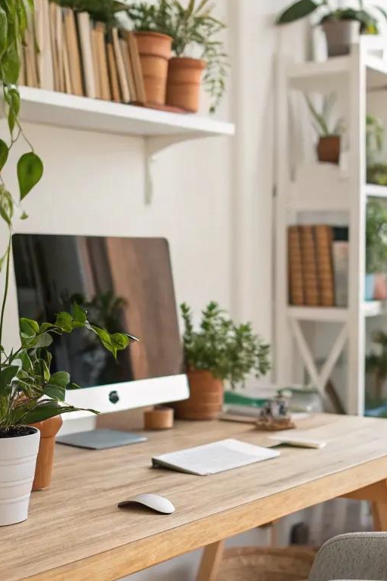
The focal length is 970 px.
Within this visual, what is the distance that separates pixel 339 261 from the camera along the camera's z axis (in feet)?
9.91

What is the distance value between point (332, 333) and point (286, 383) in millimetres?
307

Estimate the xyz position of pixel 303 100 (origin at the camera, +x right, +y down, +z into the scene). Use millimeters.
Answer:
(365, -629, 3228)

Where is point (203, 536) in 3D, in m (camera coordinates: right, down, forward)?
(0.02, 0.40, 1.56)

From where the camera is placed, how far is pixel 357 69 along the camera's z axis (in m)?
2.98

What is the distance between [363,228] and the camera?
3.00 meters

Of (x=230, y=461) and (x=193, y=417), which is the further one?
(x=193, y=417)

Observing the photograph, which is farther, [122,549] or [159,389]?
[159,389]

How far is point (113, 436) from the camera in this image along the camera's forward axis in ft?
7.30

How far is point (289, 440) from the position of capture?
219cm

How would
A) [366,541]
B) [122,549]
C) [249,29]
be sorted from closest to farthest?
[122,549]
[366,541]
[249,29]

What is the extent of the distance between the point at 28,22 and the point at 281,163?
130 centimetres

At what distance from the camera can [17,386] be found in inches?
60.6

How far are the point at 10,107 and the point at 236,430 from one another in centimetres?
100

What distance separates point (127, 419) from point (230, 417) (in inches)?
10.4

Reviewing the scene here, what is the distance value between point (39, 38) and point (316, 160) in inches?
54.9

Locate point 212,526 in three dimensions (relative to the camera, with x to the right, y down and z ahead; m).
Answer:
(0.03, 0.39, 1.58)

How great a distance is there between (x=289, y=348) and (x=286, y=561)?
0.72m

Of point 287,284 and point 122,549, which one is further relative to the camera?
point 287,284

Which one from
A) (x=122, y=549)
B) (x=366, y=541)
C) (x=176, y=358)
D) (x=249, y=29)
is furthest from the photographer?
(x=249, y=29)

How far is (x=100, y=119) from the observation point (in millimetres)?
2209

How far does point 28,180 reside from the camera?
6.24 ft

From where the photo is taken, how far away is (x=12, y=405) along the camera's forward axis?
5.02ft
